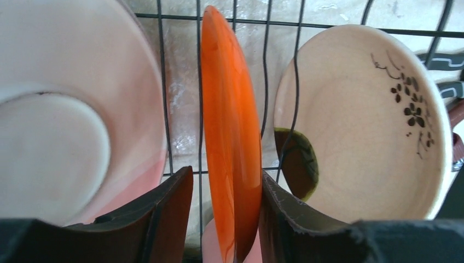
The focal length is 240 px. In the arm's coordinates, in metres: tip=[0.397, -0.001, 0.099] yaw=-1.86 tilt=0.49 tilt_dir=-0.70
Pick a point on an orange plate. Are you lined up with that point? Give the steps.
Orange plate: pixel (242, 210)
Spot straight below the gripper: (223, 171)
Error right in the picture ≈ 0.000 m
Error up in the picture ≈ 0.010 m, ignoring height (the point only appears below the landing spot because of the viewpoint)
Picture right, in the arm's axes = (cos(yaw), sin(yaw)) = (cos(-1.86), sin(-1.86)) = (-0.285, -0.958)
Picture up, in the arm's axes = (-sin(yaw), cos(yaw)) = (0.958, -0.285)
Move = error right · picture right + error up · picture up = 0.000 · (-0.285, -0.958) + 0.010 · (0.958, -0.285) = (0.010, -0.003) m
New position = tip + move = (0.397, -0.001) + (0.010, -0.003) = (0.407, -0.004) m
Distance to move = √(0.010² + (-0.003)²) = 0.010 m
Lined up (within 0.02 m)? 0.010 < 0.02, so yes
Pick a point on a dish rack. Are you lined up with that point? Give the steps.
Dish rack: pixel (437, 34)
Spot straight below the gripper: (223, 171)
Error right in the picture ≈ 0.240 m
Error up in the picture ≈ 0.083 m
Picture right, in the arm's axes = (cos(yaw), sin(yaw)) = (cos(-1.86), sin(-1.86)) = (-0.285, -0.958)
Picture up, in the arm's axes = (-sin(yaw), cos(yaw)) = (0.958, -0.285)
Move = error right · picture right + error up · picture up = 0.240 · (-0.285, -0.958) + 0.083 · (0.958, -0.285) = (0.011, -0.254) m
New position = tip + move = (0.397, -0.001) + (0.011, -0.254) = (0.408, -0.255) m
Distance to move = √(0.011² + (-0.254)²) = 0.254 m
Lined up (within 0.02 m)? 0.254 ≥ 0.02, so no
